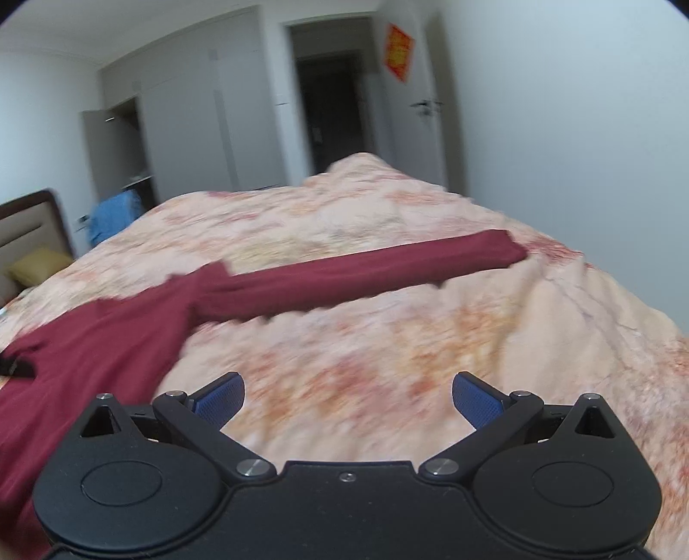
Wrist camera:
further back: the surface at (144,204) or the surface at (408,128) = surface at (144,204)
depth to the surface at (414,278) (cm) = 36.3
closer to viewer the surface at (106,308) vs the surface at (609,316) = surface at (609,316)
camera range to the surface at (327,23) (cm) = 225.0
